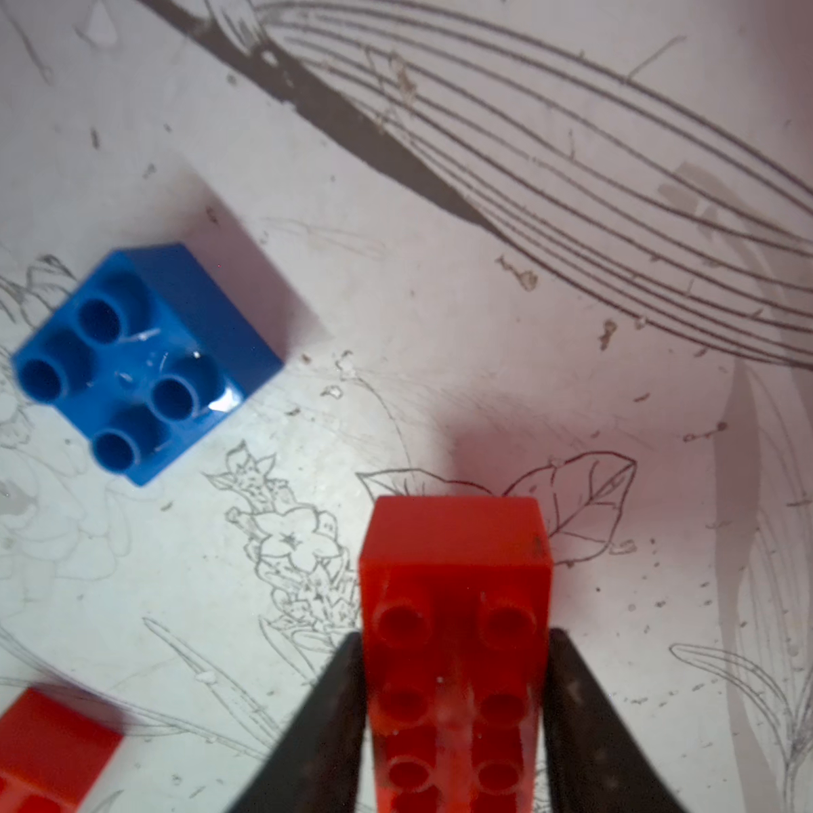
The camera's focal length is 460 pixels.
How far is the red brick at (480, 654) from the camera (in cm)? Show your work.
True size ≈ 3.2 cm
Edges: (364, 654), (547, 654)
Apparent size = 547 - 364 = 183 px
Depth = focal length × true size / apparent size = 460 × 3.2 / 183 = 8.0 cm
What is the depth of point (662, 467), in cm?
10.9
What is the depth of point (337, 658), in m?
0.08
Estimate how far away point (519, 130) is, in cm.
8.6
